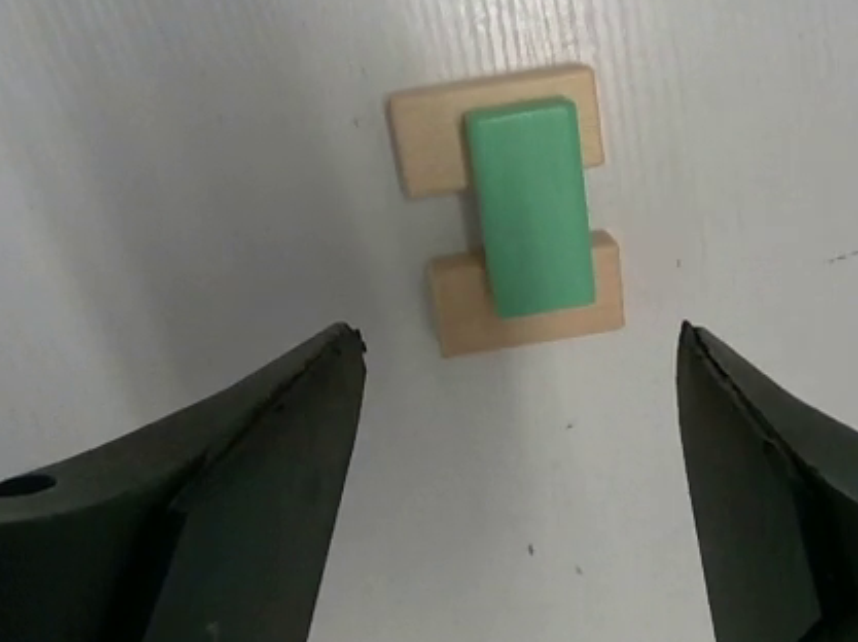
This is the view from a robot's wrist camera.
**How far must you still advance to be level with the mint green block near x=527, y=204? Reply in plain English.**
Around 7.3 centimetres to go.

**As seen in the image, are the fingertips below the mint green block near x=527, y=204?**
Yes.

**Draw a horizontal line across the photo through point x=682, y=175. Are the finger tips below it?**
Yes.

